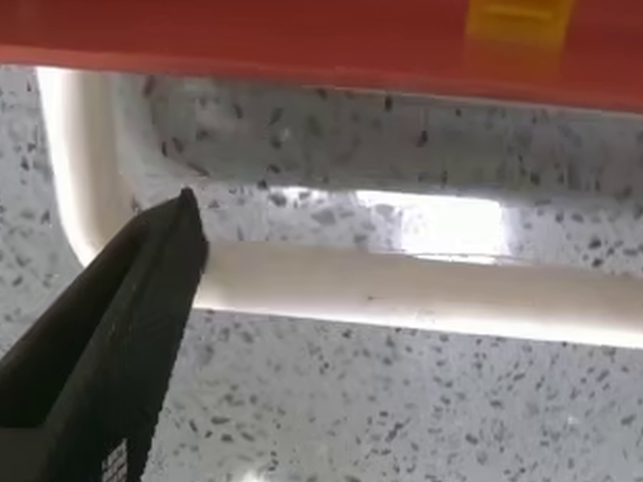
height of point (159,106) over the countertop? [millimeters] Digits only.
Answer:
0
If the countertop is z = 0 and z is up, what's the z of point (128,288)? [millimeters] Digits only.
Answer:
72
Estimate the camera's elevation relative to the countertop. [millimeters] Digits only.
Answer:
150
